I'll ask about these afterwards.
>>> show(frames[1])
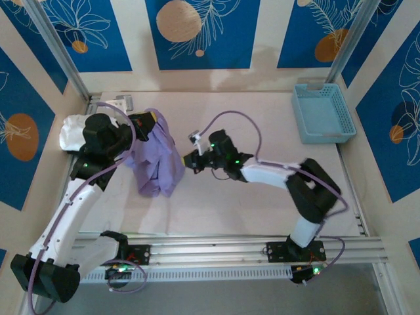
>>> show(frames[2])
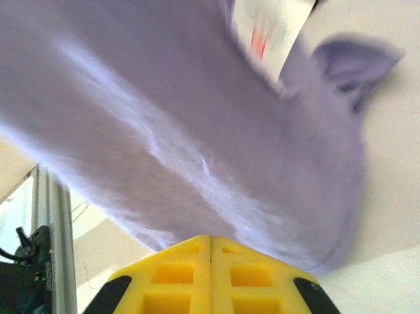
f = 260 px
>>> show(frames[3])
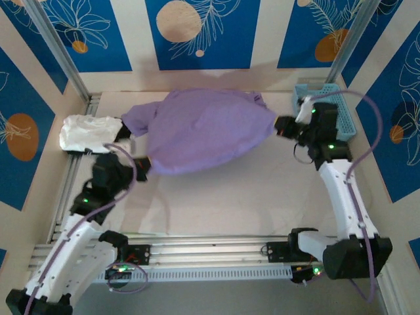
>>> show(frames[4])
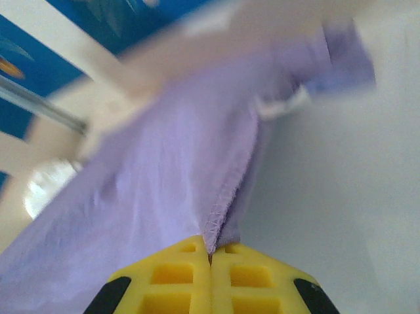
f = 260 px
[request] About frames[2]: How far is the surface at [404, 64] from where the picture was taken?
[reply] 23.7 cm.
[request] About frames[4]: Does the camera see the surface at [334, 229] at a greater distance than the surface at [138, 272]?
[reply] Yes.
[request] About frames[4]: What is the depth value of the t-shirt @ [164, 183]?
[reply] 33.6 cm.
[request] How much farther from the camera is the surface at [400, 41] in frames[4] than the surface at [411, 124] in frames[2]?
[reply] 16.3 cm.
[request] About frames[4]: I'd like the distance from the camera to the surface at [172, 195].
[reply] 32.3 cm.
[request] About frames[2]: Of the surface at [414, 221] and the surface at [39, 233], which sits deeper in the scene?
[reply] The surface at [39, 233].
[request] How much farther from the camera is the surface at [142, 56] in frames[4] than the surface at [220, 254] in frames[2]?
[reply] 52.5 cm.
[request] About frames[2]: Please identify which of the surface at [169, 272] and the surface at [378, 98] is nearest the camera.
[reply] The surface at [169, 272].
